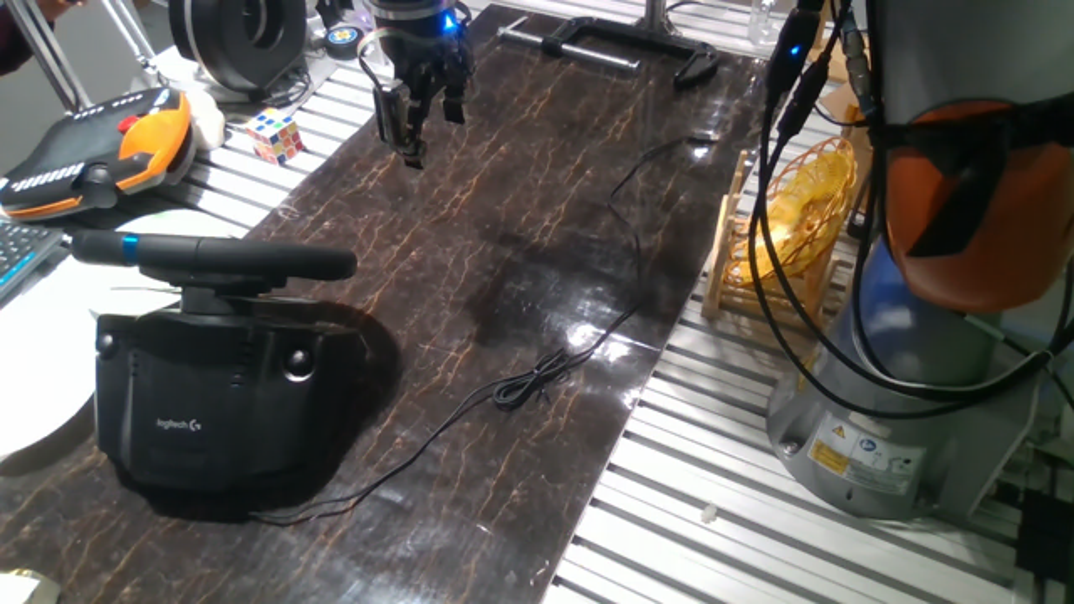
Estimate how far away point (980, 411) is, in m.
0.65
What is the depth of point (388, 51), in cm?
72.2
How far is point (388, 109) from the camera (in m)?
0.73
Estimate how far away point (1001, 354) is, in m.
0.52
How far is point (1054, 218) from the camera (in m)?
0.46
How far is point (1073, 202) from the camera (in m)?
0.46
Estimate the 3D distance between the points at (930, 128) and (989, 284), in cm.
10.4
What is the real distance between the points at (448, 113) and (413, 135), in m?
0.10
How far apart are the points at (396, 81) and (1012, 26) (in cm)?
50.5
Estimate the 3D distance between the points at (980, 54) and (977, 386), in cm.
31.4
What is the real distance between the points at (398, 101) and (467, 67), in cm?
12.8
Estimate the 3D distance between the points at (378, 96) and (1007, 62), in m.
0.51
